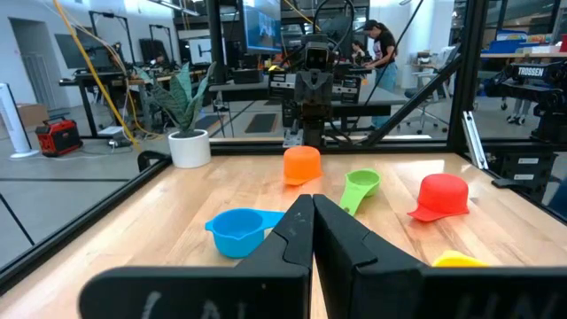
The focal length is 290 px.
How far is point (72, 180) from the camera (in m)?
3.00
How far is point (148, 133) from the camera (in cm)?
424.0
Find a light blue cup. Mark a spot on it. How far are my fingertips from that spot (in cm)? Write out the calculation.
Where the fingertips would meet: at (312, 212), depth ~ 11.0 cm
Light blue cup: at (236, 226), depth ~ 41.1 cm
Forward = object depth - fingertip depth = 41.1 - 11.0 = 30.1 cm
Right of the fingertips ~ -8.0 cm
Down from the fingertips ~ 7.3 cm
Distance = sqrt(forward**2 + right**2 + down**2) = sqrt(30.1**2 + (-8.0)**2 + 7.3**2) = 32.0 cm
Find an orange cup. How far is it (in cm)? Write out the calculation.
Pixel: (302, 156)
Edge pixels: (285, 166), (321, 164)
Size in pixels = sqrt((321 - 285)**2 + (166 - 164)**2) = 36 px
True size ~ 7.8 cm
Depth = focal length * true size / size in pixels = 290 * 7.8 / 36 = 62.8 cm
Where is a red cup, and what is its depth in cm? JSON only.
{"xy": [444, 191], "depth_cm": 45.2}
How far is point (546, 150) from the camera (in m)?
0.70
